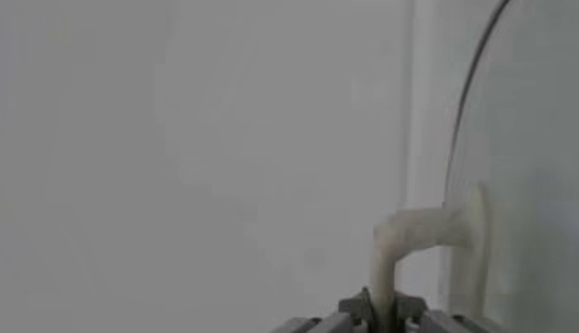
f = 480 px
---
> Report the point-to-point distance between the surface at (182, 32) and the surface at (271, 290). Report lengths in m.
0.293
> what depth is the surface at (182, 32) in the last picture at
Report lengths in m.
0.511
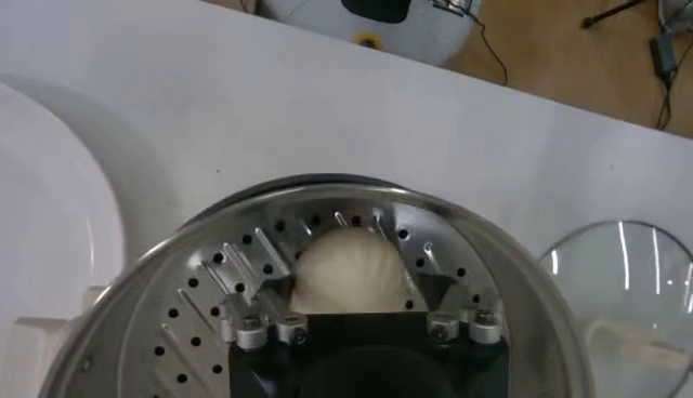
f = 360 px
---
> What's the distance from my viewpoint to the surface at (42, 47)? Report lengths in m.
0.330
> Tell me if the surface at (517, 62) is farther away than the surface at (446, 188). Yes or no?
yes
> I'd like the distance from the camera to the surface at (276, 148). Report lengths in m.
0.373
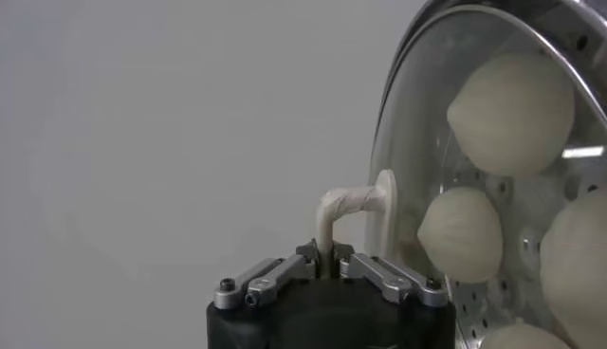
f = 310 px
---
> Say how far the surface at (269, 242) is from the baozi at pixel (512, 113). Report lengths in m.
0.387
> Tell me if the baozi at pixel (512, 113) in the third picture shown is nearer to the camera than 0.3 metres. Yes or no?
yes
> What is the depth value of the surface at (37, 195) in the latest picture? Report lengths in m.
0.467
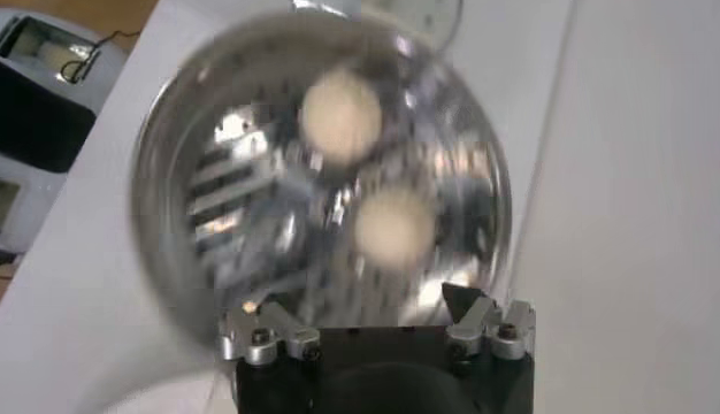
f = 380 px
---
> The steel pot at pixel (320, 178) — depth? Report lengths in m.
0.357
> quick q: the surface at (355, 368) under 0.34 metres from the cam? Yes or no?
yes
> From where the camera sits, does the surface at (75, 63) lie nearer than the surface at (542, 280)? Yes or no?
no
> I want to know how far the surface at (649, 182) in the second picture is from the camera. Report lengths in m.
0.439
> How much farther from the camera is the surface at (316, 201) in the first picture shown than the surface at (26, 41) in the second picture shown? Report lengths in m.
0.208
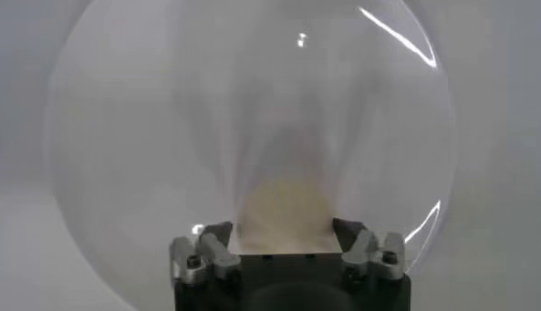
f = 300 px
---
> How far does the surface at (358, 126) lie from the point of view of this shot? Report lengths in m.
0.259
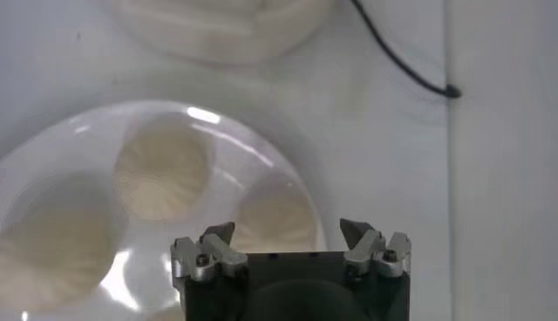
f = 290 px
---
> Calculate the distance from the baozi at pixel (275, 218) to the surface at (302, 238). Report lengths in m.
0.034
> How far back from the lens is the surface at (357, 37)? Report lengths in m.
0.356
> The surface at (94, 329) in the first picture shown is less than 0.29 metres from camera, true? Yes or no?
no
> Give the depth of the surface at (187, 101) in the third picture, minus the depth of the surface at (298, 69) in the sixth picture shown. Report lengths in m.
0.154
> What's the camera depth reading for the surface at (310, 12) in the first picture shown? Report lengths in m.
0.513
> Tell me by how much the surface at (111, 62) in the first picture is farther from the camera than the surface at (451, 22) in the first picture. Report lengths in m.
0.137
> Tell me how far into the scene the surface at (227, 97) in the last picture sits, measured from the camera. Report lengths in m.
0.310
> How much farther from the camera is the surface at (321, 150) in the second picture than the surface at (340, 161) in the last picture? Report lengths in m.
0.054
